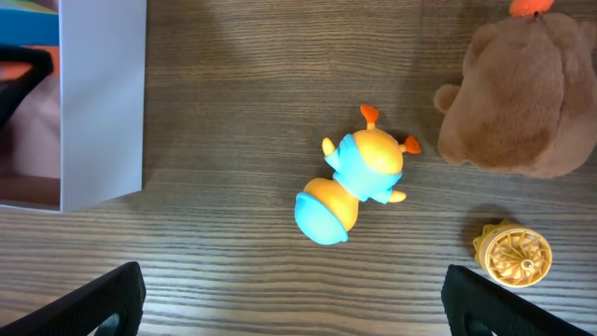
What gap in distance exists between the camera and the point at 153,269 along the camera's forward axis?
305 millimetres

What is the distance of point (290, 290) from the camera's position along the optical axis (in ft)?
0.956

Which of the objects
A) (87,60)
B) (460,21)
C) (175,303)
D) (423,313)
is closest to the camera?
(87,60)

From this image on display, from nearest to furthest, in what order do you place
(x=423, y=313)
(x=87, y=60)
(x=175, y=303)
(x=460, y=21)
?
(x=87, y=60)
(x=460, y=21)
(x=423, y=313)
(x=175, y=303)

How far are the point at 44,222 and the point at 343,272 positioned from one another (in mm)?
313

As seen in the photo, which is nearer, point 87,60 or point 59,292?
point 87,60

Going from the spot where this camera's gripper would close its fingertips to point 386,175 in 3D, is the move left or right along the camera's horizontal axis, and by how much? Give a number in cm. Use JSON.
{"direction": "right", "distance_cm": 6.8}

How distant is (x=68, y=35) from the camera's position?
0.640 ft

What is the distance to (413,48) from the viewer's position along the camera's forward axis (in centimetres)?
25.6

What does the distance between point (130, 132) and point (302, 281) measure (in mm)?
210

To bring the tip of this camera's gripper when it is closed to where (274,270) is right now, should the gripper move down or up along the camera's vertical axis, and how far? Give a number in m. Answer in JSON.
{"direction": "down", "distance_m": 0.064}

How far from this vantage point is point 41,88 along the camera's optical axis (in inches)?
11.66

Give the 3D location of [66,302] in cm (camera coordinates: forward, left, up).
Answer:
(6.7, 5.1, -3.0)

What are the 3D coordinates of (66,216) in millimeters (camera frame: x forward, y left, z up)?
(310, 237, -51)

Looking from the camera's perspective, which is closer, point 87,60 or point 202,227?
point 87,60

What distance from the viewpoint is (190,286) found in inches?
11.92

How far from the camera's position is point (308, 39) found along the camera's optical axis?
26.5cm

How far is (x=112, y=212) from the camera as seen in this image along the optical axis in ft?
0.997

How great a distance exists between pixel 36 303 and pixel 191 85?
0.293 m

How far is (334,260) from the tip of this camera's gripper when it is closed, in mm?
199

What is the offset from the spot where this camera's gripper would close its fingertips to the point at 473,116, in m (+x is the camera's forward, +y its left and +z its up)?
(0.106, -0.119, 0.069)

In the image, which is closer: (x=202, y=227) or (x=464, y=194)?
(x=464, y=194)

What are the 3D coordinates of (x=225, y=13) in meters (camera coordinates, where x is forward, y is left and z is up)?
(0.271, 0.063, 0.138)

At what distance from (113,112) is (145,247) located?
140mm

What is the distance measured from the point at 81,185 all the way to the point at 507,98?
29.5cm

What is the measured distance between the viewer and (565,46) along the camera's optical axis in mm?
176

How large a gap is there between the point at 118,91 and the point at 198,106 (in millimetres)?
65
